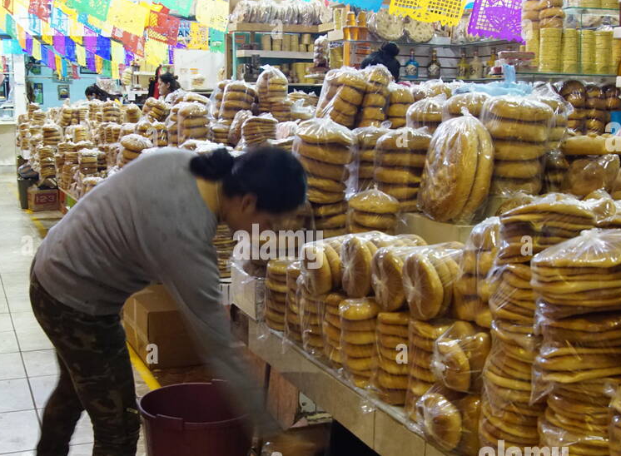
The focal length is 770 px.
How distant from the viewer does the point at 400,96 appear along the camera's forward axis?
378 cm

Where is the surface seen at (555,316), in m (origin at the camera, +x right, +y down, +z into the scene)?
(0.49, 0.18, 1.55)

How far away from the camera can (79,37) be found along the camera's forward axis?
773 inches

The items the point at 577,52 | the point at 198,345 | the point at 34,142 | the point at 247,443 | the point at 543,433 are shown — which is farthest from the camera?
the point at 34,142

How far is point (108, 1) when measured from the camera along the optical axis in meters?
12.9

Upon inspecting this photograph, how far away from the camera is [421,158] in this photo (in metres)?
2.99

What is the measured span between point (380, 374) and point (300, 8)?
8006 millimetres

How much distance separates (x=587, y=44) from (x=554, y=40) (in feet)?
0.78

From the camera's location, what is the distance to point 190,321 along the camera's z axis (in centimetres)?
228

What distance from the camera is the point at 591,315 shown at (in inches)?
59.9

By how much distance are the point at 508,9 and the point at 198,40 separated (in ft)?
27.9

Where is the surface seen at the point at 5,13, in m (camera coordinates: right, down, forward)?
(-7.84, -5.49, 19.87)

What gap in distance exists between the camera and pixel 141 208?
2331 millimetres

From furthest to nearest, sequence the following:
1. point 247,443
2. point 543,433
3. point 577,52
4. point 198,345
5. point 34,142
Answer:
point 34,142
point 577,52
point 247,443
point 198,345
point 543,433

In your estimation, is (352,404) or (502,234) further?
(352,404)

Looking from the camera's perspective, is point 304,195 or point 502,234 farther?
point 304,195

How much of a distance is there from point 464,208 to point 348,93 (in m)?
1.11

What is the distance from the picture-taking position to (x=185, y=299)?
7.38ft

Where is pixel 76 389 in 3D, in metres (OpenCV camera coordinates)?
(-0.82, 0.56, 2.61)

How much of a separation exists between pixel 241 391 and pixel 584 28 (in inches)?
192

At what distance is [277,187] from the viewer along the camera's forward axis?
232 cm

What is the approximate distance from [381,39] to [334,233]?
5159mm
